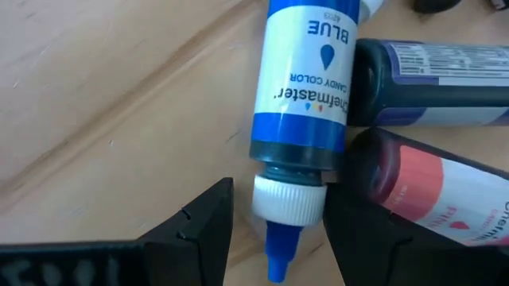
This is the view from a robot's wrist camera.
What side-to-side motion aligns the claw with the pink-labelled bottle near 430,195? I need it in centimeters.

5.3 to the right

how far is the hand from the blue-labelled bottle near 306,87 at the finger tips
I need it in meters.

0.046

